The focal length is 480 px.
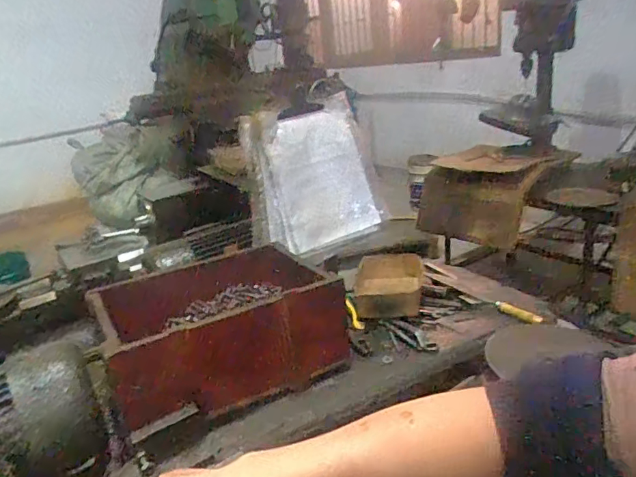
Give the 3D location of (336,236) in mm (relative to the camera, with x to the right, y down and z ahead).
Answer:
(41, -5, 1090)

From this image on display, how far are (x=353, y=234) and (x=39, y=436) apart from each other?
712 mm

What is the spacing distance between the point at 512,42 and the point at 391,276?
1829 millimetres

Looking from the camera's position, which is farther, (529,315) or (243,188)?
(243,188)

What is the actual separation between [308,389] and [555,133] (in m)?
2.313

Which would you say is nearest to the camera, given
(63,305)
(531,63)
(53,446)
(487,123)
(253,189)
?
(53,446)

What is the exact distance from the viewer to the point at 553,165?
7.303ft

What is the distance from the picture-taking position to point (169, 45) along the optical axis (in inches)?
47.20

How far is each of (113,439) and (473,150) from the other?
2.441 m

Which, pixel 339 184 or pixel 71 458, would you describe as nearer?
pixel 71 458

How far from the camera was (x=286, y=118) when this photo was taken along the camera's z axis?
1.046 metres

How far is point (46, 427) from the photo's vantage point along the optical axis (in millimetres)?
659

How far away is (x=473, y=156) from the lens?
8.885 feet

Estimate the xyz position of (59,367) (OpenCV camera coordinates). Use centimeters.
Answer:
(-37.1, 18.5, 67.8)

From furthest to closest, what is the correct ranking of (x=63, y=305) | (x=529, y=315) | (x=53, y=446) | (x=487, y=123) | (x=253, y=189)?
(x=487, y=123) → (x=63, y=305) → (x=253, y=189) → (x=529, y=315) → (x=53, y=446)

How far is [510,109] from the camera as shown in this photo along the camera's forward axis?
2.305 m

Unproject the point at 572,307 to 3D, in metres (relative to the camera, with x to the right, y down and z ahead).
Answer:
(0.569, 0.156, 1.110)

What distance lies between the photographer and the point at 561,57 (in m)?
2.468

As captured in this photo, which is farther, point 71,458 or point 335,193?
point 335,193

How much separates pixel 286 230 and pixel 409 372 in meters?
0.392

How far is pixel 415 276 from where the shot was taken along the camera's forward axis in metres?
1.057

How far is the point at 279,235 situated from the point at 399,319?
30.4cm

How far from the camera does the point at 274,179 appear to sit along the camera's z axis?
1023mm
